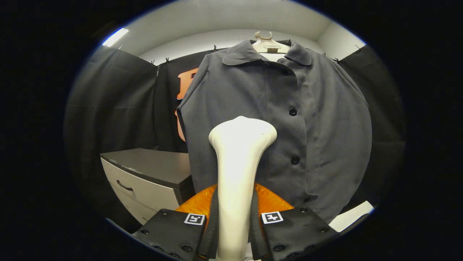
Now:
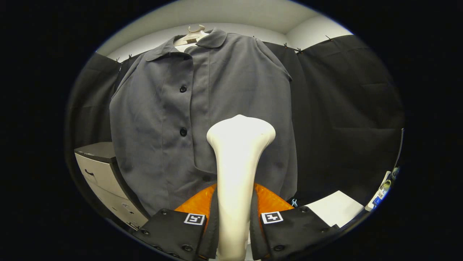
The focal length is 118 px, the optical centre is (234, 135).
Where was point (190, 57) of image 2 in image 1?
[292, 73]
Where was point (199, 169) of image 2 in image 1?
[305, 196]
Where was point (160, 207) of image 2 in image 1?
hidden
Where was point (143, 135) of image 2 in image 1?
hidden
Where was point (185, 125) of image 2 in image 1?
[299, 153]
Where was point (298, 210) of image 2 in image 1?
on the gripper
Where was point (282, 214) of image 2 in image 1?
on the gripper
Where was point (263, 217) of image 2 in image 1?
on the gripper
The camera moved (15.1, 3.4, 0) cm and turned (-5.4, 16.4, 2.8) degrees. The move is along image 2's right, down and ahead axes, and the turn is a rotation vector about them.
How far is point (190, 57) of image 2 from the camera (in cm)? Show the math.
Match in image 1: (292, 73)
Lens distortion: too large to triangulate
Depth ≈ 19.6 cm
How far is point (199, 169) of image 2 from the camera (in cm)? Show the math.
Match in image 1: (305, 196)
Lens distortion: too large to triangulate
Depth ≈ 20.6 cm
